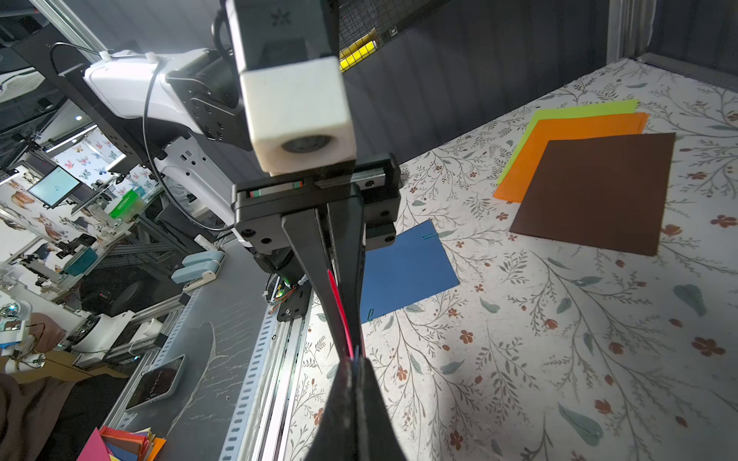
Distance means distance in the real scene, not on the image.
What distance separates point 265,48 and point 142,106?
1.146ft

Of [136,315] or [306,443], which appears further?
[136,315]

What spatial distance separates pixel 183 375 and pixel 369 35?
2.452ft

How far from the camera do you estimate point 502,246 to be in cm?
38.6

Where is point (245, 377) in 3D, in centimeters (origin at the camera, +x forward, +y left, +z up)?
(48.0, 20.8, -26.1)

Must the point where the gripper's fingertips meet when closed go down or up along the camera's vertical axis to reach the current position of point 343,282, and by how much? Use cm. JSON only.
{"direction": "up", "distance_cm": 2.5}

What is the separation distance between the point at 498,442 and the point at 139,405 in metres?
0.710

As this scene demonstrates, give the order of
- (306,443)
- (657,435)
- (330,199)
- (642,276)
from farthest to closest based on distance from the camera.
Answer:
(306,443)
(642,276)
(657,435)
(330,199)

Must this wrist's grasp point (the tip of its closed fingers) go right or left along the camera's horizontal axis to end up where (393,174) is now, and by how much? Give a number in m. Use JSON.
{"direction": "right", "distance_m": 0.022}

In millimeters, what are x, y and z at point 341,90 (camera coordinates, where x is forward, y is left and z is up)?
(78, 5, 38)

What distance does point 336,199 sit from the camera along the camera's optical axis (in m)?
0.144

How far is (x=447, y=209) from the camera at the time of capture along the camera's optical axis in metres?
0.495

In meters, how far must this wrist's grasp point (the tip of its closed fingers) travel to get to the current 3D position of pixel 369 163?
0.108

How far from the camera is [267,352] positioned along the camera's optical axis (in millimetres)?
493

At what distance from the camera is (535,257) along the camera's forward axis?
1.148 feet

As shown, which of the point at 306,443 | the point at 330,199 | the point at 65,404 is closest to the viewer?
the point at 330,199

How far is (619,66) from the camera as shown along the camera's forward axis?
0.501 meters

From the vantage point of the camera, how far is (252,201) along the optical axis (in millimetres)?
144

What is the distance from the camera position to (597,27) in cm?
53.1

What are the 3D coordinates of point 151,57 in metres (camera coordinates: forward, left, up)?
(0.265, 0.212, 0.162)

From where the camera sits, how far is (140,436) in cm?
48.0

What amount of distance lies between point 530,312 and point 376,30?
45.4 centimetres

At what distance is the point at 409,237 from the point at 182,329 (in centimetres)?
66.7

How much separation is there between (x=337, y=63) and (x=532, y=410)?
0.332 metres

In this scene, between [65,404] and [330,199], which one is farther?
[65,404]

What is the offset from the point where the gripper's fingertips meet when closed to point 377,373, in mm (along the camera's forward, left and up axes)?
(264, -27, -140)
